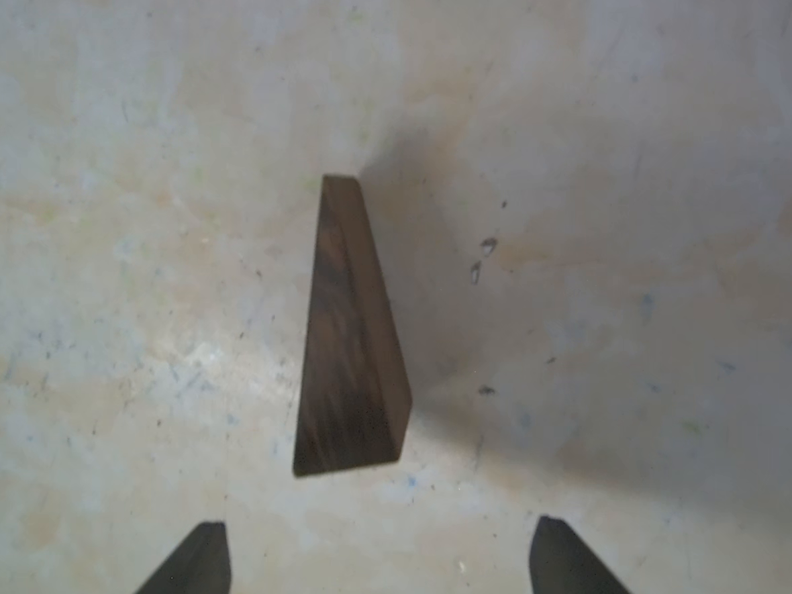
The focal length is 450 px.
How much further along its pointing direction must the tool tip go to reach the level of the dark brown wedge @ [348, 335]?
approx. 17 millimetres
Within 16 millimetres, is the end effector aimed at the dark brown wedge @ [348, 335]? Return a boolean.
false
